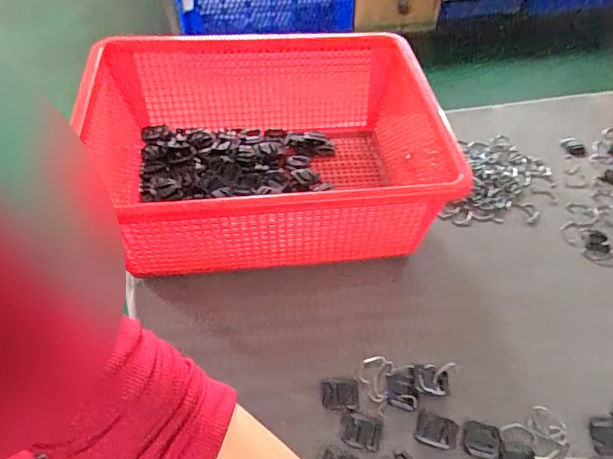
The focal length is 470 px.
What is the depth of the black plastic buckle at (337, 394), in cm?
43.7
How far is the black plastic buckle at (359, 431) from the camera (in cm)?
41.8
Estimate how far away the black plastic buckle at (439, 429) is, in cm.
42.0
